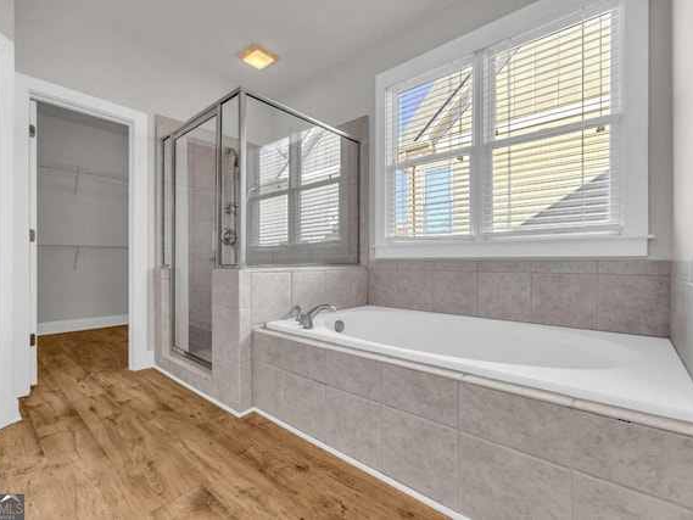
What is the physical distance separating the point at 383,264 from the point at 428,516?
1677 mm

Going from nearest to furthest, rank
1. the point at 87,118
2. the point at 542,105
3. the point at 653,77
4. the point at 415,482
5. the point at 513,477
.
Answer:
the point at 513,477, the point at 415,482, the point at 653,77, the point at 542,105, the point at 87,118

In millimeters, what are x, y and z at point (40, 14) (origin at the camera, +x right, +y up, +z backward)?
(-1969, 1584, -2032)

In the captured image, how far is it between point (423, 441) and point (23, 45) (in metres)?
3.13

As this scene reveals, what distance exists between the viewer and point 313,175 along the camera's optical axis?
2413 millimetres

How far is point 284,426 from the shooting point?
1648mm

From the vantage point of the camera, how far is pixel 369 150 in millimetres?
2624

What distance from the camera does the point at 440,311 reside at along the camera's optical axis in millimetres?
2235

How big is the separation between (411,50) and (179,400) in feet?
9.39

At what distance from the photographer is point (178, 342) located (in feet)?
8.06

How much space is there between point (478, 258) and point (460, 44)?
139 cm

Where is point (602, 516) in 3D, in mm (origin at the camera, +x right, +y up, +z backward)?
(638, -642, -837)

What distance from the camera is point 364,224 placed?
8.72 feet

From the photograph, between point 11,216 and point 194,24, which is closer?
point 11,216

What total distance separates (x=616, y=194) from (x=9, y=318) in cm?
314

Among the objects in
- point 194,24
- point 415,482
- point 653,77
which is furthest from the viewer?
point 194,24

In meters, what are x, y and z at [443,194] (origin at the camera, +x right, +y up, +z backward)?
(0.66, 0.45, -2.24)

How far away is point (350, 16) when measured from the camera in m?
2.30

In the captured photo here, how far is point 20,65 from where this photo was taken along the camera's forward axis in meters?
1.96

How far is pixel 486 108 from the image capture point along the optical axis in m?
2.06

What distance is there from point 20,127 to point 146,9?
3.74 ft

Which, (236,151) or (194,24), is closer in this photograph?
(236,151)

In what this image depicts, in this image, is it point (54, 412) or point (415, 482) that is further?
point (54, 412)
